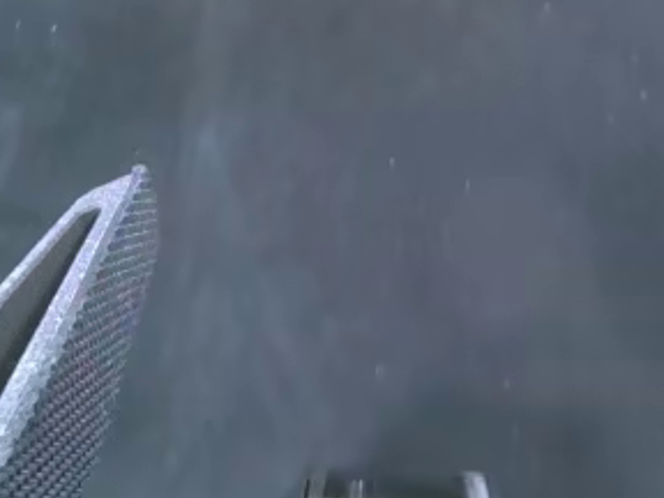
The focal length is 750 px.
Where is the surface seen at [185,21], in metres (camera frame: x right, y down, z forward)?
(-0.077, -0.120, 0.399)

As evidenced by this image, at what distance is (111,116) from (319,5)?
12.3cm

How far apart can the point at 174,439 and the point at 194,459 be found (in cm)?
1.3

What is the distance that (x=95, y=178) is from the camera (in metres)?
0.378

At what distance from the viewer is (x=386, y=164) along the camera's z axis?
37.7 centimetres

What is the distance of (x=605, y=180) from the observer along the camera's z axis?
14.64 inches

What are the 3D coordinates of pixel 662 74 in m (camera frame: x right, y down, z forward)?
(0.176, -0.092, 0.386)

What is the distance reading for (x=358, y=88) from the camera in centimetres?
38.7

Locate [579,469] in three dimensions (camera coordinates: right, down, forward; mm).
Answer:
(114, 101, 338)

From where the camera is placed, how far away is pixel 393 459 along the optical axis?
0.342m

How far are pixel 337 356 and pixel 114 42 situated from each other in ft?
0.661

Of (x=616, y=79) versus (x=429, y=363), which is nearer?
(x=429, y=363)

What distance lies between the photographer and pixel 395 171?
376 millimetres

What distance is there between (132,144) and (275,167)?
2.89 inches

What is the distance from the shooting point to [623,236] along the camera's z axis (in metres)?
0.364

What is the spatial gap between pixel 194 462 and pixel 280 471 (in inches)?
1.53

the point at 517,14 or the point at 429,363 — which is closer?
the point at 429,363

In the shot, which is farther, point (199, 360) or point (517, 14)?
point (517, 14)

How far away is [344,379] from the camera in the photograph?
1.153ft

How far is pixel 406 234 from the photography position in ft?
1.208

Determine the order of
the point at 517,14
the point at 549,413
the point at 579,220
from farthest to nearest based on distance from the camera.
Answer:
the point at 517,14 > the point at 579,220 > the point at 549,413

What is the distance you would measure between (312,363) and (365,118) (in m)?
0.127

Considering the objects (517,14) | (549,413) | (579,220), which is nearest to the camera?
(549,413)
